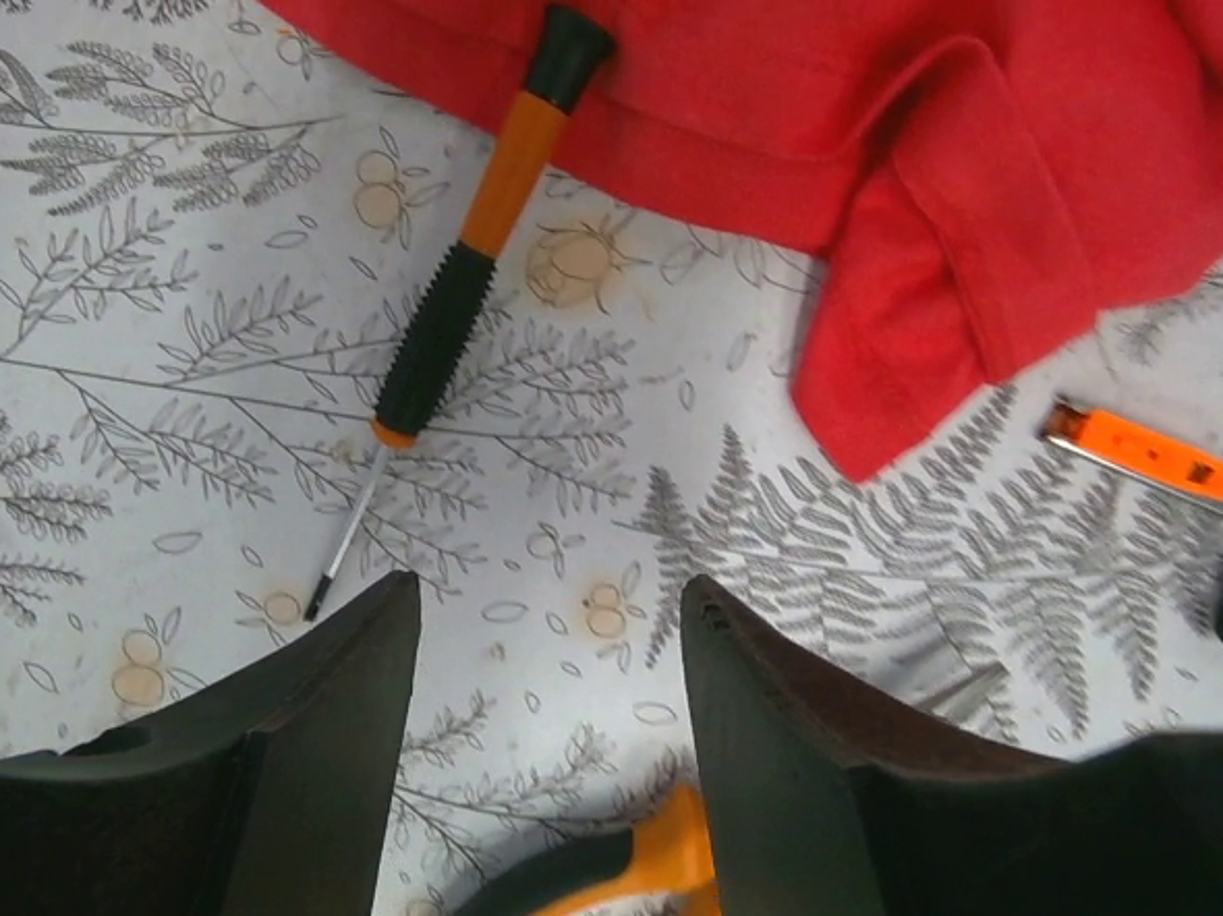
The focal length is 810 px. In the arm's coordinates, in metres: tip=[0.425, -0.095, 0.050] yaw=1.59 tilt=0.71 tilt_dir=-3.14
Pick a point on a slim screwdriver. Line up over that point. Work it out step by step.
Slim screwdriver: pixel (577, 44)
Spot straight below the gripper: (547, 540)
Offset right in the image ≈ 0.006 m
Offset up in the image ≈ 0.101 m
Image right, in the arm's axes = (cos(yaw), sin(yaw)) = (cos(1.59), sin(1.59)) = (-0.019, 1.000)
Image up, in the arm's axes = (-sin(yaw), cos(yaw)) = (-1.000, -0.019)
Move = offset right × image right + offset up × image up = 0.006 × (-0.019, 1.000) + 0.101 × (-1.000, -0.019) = (-0.101, 0.004) m
Target = tip + move = (0.425, -0.095) + (-0.101, 0.004) = (0.324, -0.091) m
Distance to move = √((-0.101)² + 0.004²) = 0.101 m
Lined up before moving (within 0.02 m)? 0.101 ≥ 0.02, so no
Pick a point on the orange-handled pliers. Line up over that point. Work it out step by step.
Orange-handled pliers: pixel (660, 854)
Spot straight below the gripper: (547, 540)
Offset right in the image ≈ 0.026 m
Offset up in the image ≈ -0.072 m
Image right, in the arm's axes = (cos(yaw), sin(yaw)) = (cos(1.59), sin(1.59)) = (-0.019, 1.000)
Image up, in the arm's axes = (-sin(yaw), cos(yaw)) = (-1.000, -0.019)
Move = offset right × image right + offset up × image up = 0.026 × (-0.019, 1.000) + (-0.072) × (-1.000, -0.019) = (0.072, 0.027) m
Target = tip + move = (0.425, -0.095) + (0.072, 0.027) = (0.497, -0.068) m
Distance to move = √(0.072² + 0.027²) = 0.077 m
Lined up before moving (within 0.02 m)? 0.077 ≥ 0.02, so no
